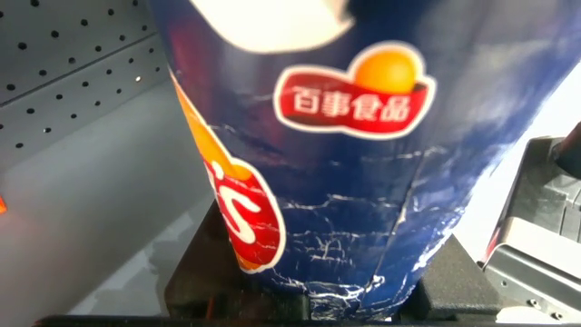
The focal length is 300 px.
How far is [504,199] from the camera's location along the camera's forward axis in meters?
0.462

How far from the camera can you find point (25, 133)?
257 mm

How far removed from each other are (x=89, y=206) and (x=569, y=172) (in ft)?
2.012

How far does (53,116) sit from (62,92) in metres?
0.025

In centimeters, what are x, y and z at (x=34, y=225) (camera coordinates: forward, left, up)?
(23.5, 20.3, -4.7)

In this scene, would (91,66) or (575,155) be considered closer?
(91,66)

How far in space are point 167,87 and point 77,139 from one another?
0.106 m

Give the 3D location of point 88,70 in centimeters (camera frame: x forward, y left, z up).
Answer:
(27.1, 18.6, 8.9)

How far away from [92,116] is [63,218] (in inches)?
4.28

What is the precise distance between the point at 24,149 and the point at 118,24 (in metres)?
0.140

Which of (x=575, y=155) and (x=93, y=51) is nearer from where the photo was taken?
(x=93, y=51)

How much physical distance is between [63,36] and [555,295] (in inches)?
23.36

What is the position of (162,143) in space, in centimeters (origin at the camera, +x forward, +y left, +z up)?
(29.4, 12.7, 2.3)

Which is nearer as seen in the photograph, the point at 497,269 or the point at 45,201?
the point at 45,201

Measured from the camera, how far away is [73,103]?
0.275 m

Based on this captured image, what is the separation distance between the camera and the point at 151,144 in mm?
292

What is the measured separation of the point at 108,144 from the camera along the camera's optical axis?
11.25 inches

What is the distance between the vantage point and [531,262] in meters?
0.374

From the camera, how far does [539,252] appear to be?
0.376 metres

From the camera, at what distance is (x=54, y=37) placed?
23.8 centimetres

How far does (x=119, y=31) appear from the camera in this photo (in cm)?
27.6
